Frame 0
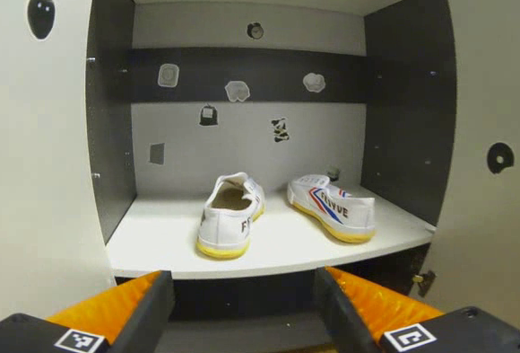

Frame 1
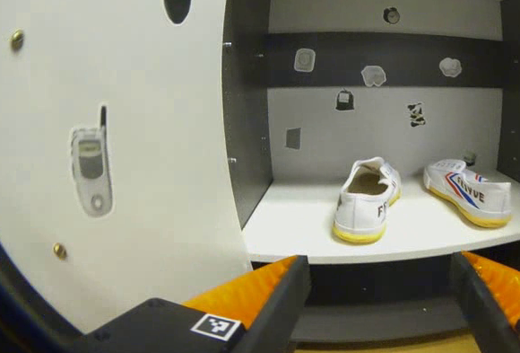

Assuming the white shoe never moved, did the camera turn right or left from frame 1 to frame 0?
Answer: right
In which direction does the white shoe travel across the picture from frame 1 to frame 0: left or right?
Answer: left
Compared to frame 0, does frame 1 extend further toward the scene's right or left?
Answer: left
